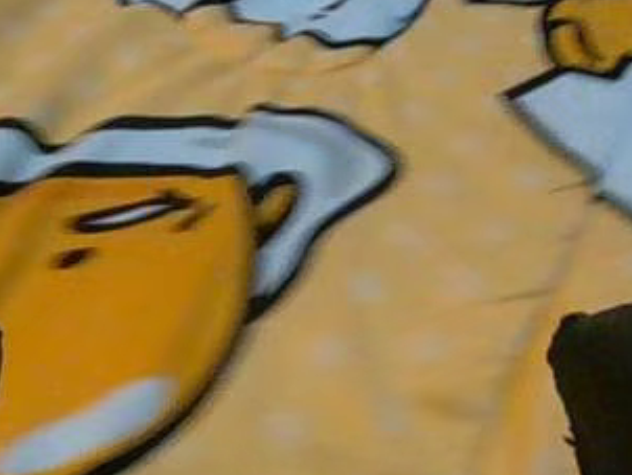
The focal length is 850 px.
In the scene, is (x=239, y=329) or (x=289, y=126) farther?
(x=289, y=126)

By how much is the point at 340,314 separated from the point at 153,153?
0.293ft

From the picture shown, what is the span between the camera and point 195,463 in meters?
0.219

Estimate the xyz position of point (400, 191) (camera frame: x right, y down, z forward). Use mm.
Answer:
(28, -15, 293)

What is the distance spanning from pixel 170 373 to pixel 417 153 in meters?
0.127

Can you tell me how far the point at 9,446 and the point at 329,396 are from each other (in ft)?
0.288

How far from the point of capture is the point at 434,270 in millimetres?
268

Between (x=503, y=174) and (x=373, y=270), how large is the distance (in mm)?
69

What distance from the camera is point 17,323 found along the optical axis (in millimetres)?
238

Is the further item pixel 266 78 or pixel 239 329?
pixel 266 78

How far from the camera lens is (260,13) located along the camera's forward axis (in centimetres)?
37.0

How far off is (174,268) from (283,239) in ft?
0.121

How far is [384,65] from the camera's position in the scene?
13.67 inches

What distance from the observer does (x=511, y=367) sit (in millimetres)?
248

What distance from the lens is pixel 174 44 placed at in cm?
34.4

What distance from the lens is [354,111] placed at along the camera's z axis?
12.71 inches

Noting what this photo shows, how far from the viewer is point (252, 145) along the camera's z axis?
301 millimetres

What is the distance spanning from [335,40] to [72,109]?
0.116 metres

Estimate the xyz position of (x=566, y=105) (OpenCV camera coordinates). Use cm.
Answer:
(9.3, -5.0, 33.6)

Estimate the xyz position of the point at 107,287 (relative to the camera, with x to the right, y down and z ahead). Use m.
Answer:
(-0.062, 0.015, 0.247)

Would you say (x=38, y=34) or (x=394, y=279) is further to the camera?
(x=38, y=34)
